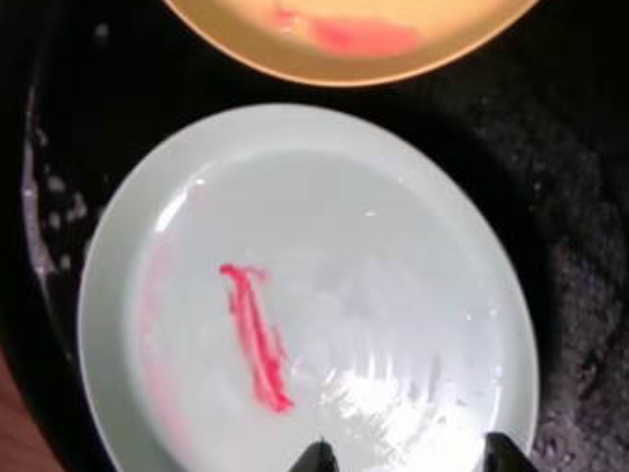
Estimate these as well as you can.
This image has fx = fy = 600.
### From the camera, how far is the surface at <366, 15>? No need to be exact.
approx. 8 inches

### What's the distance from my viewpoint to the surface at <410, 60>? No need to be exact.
approx. 8 inches

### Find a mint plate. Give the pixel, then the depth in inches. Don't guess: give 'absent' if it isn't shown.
<307, 335>, 9 inches

